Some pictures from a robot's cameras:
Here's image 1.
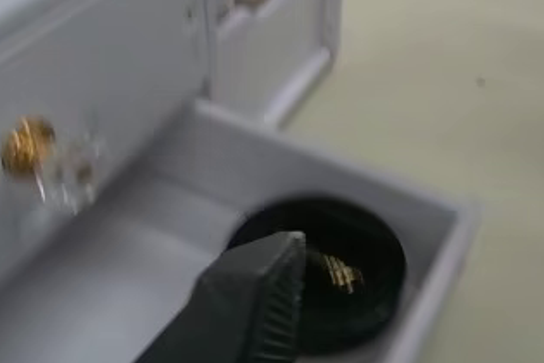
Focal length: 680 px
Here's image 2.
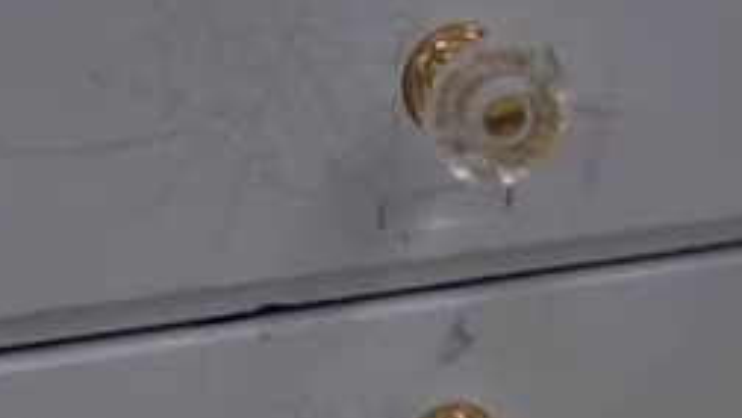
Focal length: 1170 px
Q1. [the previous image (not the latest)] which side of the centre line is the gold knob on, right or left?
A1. left

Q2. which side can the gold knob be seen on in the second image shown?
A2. right

